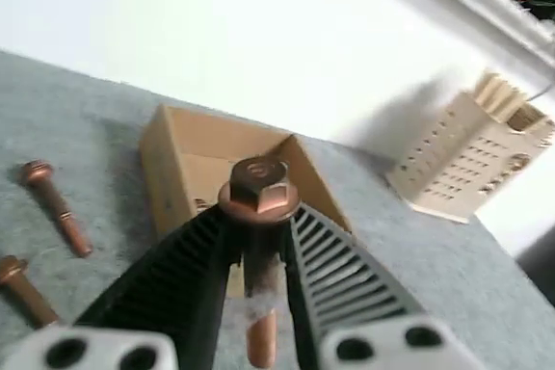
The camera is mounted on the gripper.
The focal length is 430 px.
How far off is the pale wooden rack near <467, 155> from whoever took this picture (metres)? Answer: 0.54 metres.
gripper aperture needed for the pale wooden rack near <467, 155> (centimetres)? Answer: 12 centimetres.
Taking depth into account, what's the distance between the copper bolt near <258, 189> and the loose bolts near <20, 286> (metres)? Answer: 0.19 metres.
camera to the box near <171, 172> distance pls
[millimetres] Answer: 325 millimetres.
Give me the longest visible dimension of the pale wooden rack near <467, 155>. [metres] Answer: 0.21 metres.
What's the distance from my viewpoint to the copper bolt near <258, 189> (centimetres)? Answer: 11 centimetres.
